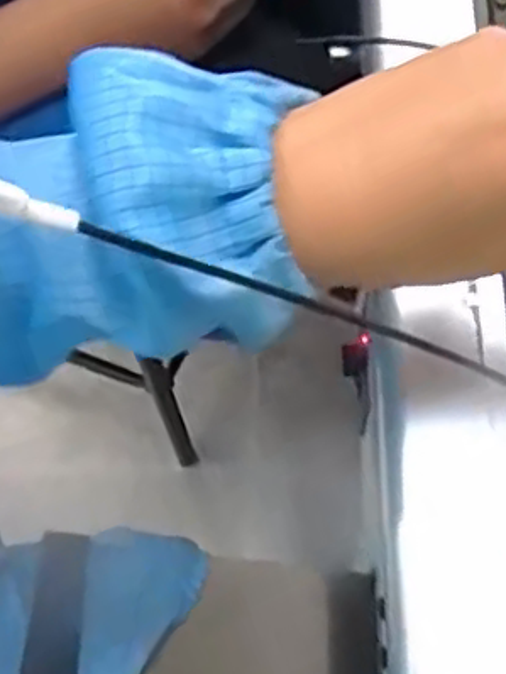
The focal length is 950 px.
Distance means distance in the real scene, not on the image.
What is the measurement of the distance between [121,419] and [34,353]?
0.83 m

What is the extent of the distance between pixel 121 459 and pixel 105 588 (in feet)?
2.08

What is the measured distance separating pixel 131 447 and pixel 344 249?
0.93 meters

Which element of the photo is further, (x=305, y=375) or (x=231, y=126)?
(x=305, y=375)

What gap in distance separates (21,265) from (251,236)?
0.250 ft

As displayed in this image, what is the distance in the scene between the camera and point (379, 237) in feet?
0.81

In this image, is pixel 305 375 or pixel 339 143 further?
pixel 305 375

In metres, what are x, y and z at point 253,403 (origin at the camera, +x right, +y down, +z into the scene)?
(0.001, 0.079, 1.158)

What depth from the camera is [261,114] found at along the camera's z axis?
259mm

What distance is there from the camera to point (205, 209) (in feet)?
0.83

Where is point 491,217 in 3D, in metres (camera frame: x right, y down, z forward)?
(0.062, -0.031, 0.240)

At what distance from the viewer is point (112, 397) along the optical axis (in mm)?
1147

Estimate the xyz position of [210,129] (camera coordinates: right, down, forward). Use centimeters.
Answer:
(-1.1, -5.6, 25.6)

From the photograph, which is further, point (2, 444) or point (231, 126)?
point (2, 444)

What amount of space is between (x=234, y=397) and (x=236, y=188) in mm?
914

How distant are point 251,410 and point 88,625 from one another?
67.0 cm

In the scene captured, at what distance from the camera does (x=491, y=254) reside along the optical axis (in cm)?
25.7

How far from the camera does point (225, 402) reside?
1161 mm

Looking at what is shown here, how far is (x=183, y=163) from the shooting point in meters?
0.25

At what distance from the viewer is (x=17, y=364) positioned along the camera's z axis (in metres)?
0.33

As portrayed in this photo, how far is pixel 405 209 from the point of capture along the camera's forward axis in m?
0.24
